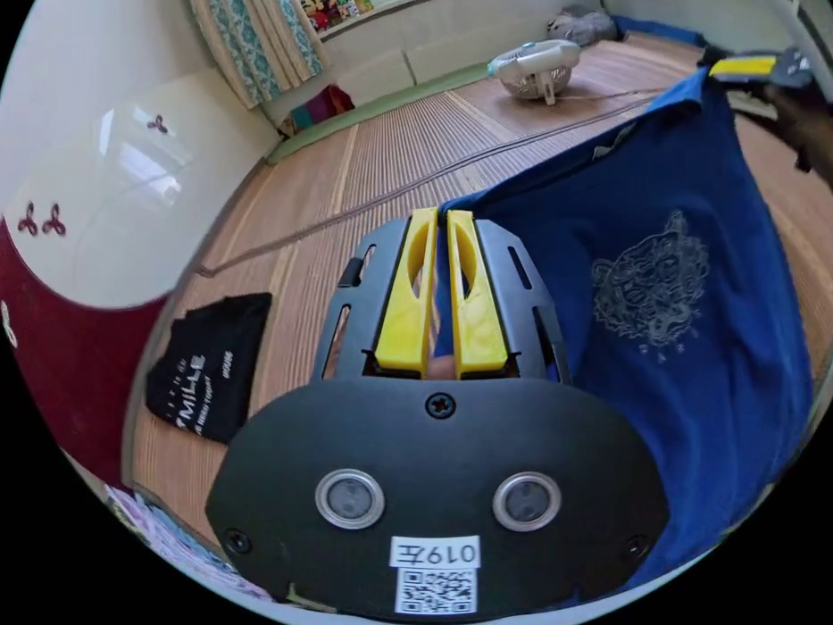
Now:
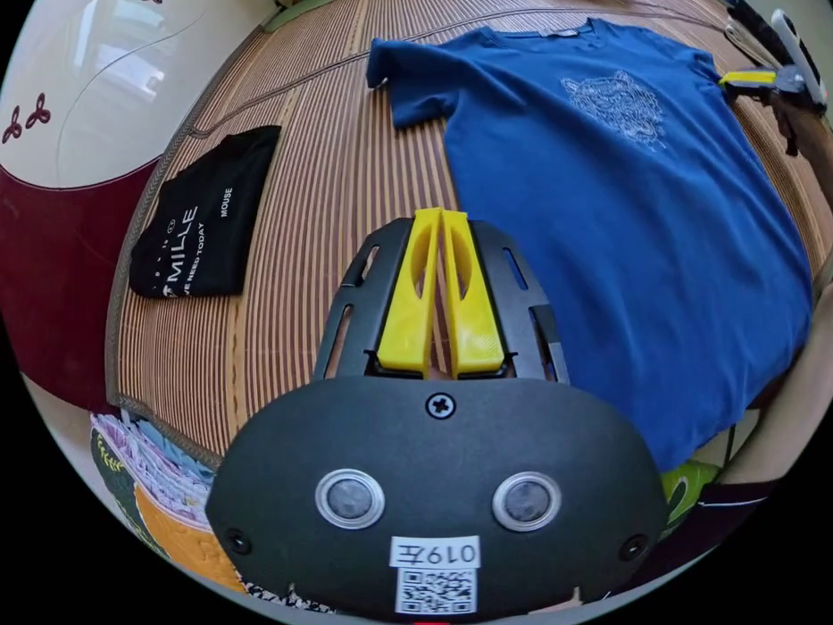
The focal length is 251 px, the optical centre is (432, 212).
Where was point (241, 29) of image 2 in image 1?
[245, 160]
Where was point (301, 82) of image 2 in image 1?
[291, 239]
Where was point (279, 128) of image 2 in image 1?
[271, 292]
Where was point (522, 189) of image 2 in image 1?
hidden
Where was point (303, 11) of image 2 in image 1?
[301, 144]
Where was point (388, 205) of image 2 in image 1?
hidden
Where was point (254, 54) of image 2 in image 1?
[257, 190]
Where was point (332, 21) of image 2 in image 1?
[324, 165]
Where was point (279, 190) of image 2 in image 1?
[272, 363]
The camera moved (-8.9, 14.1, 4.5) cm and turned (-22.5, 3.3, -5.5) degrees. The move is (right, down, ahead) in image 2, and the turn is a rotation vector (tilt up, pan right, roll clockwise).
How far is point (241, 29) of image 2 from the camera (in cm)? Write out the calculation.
In image 1: (245, 160)
Lens distortion: too large to triangulate
Depth ~ 91.7 cm
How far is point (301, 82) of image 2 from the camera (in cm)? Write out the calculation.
In image 1: (291, 239)
Lens distortion: too large to triangulate
Depth ~ 59.2 cm
